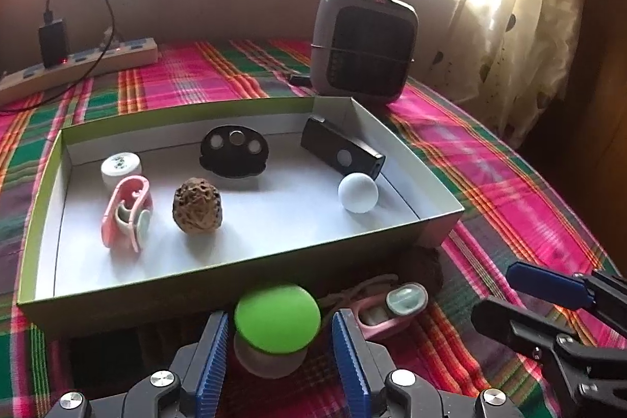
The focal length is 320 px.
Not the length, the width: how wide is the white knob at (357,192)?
Probably around 2.7 centimeters.

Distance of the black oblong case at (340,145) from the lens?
22.1 centimeters from the camera.

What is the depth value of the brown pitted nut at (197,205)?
Approximately 15.8 centimeters.

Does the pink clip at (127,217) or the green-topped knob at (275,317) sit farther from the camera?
Looks like the pink clip.

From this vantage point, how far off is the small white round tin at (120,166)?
Somewhere near 17.8 centimeters.

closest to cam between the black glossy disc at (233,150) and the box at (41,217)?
Should be the box.

